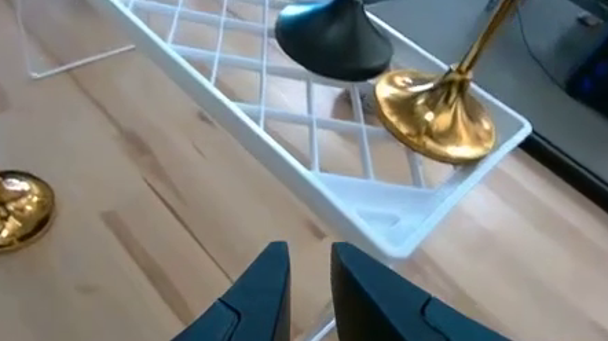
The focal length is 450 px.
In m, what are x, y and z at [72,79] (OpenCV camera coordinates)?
(-0.210, -0.083, 0.399)

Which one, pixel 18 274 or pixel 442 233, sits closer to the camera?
pixel 18 274

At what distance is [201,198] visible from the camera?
349mm

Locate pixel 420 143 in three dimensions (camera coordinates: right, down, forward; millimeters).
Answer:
(55, -13, 221)

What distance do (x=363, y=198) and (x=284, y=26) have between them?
11.6 cm

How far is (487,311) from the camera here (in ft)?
1.148

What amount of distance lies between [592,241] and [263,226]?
0.319 m

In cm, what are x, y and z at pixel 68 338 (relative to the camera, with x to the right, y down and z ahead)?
(-14.0, 10.0, 25.4)

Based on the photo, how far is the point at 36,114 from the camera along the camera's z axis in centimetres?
36.0

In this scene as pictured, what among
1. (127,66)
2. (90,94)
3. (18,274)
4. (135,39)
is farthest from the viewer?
(127,66)

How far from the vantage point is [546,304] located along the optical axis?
0.370m

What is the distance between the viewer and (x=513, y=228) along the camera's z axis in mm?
421

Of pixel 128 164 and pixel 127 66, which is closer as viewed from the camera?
pixel 128 164

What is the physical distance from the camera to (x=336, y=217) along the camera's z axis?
0.178 meters

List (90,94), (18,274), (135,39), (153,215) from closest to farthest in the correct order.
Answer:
(135,39)
(18,274)
(153,215)
(90,94)

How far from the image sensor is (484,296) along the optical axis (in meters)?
0.359

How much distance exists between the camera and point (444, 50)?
8.349 ft

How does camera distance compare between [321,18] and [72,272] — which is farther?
[72,272]

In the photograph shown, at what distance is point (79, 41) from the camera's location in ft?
1.425

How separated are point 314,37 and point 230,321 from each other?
20.7cm

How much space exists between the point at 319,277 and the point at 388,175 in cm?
13.5

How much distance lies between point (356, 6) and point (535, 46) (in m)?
3.030

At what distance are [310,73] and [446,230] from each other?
21.7 centimetres
